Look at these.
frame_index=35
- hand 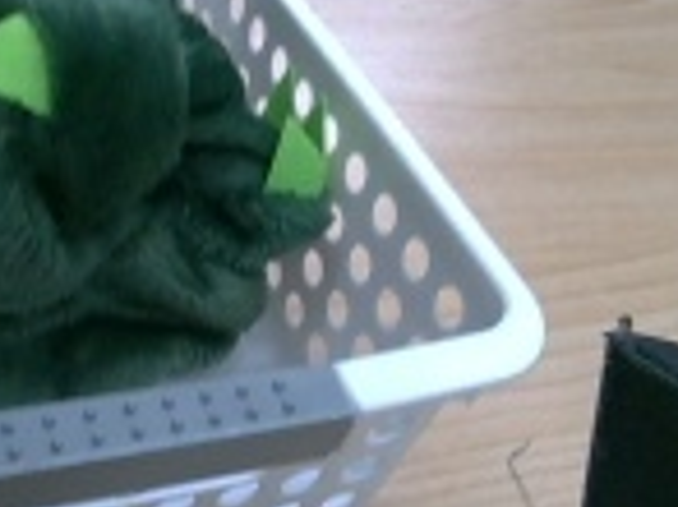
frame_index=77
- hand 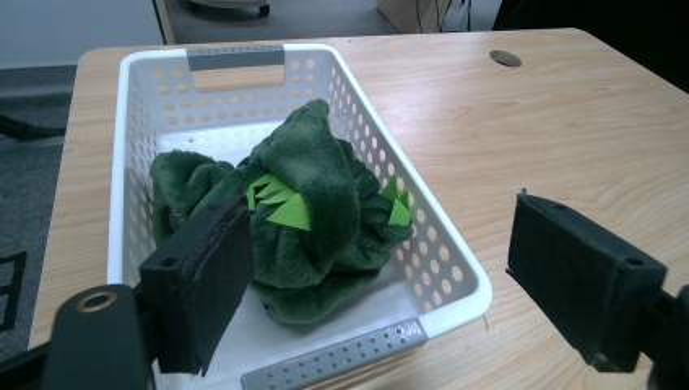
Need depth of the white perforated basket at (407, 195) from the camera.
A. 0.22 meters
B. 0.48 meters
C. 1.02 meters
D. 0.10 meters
A
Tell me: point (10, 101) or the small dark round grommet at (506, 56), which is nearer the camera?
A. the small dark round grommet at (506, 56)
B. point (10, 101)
A
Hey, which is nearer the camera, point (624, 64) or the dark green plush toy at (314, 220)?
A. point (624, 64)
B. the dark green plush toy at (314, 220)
B
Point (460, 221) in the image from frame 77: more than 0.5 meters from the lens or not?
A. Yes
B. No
B
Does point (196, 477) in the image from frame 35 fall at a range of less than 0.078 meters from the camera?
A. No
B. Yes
A
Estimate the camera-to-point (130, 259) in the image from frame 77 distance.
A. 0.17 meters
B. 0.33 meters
A
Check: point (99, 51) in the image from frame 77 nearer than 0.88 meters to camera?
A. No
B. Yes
B
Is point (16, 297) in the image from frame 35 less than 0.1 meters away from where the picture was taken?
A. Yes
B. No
B
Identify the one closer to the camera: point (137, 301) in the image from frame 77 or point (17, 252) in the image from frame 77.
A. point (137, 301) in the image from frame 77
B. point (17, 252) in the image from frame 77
A
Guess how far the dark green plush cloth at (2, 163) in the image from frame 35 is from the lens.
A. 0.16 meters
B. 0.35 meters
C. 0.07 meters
A
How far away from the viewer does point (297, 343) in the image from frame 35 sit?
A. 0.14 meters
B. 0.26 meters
B
